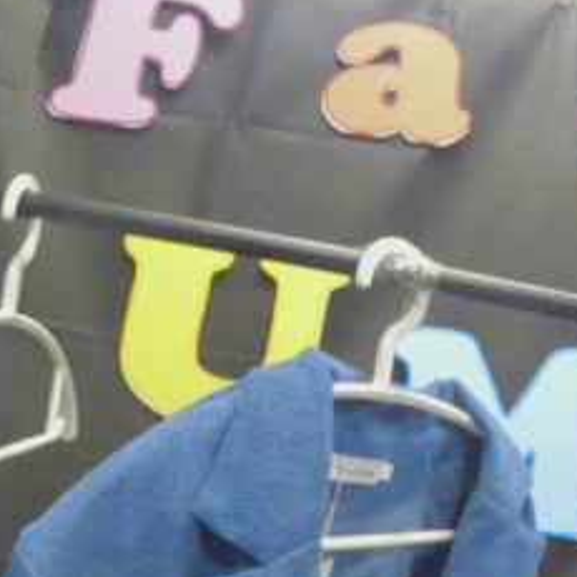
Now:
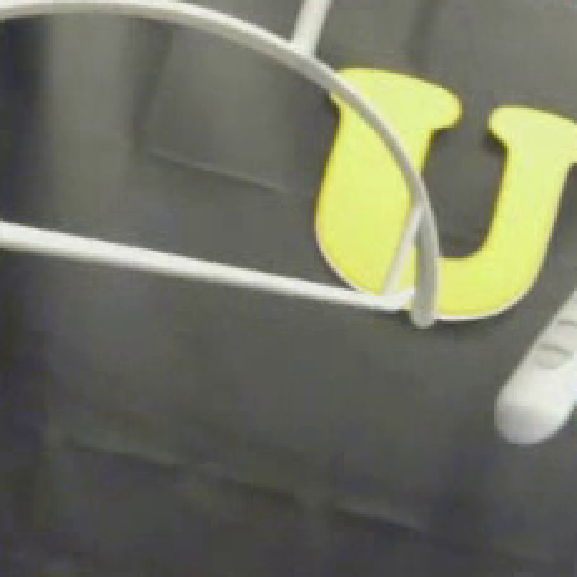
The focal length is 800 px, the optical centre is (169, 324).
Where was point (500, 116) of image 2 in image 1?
[269, 258]
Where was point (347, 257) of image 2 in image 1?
[149, 389]
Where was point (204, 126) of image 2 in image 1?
[27, 289]
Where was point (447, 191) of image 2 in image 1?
[226, 325]
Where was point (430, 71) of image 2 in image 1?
[210, 215]
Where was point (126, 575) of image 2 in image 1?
out of view
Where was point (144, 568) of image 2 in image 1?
out of view
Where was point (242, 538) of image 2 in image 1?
out of view
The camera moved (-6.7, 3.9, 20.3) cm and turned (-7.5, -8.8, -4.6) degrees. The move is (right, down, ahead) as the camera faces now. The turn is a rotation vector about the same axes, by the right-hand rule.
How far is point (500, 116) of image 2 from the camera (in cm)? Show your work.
Same point in image 1: (269, 258)
Lens distortion: too large to triangulate
Depth by eye ~ 84.7 cm
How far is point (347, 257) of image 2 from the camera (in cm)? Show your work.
Same point in image 1: (149, 389)
Lens distortion: too large to triangulate
Depth by eye ~ 90.2 cm
